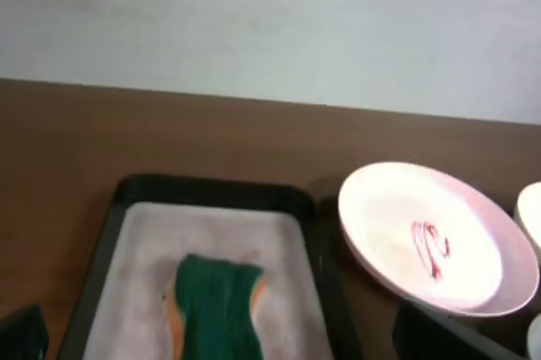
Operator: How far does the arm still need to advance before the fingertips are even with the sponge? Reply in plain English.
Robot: The sponge is 13.3 cm ahead.
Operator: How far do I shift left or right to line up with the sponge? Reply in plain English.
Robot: Roughly 0.3 cm left.
